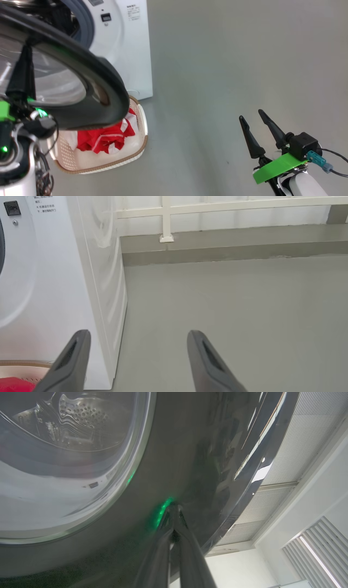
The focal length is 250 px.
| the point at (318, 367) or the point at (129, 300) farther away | the point at (129, 300) |
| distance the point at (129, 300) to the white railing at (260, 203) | 29in |
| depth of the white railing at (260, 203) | 46in |
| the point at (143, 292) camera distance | 37in |
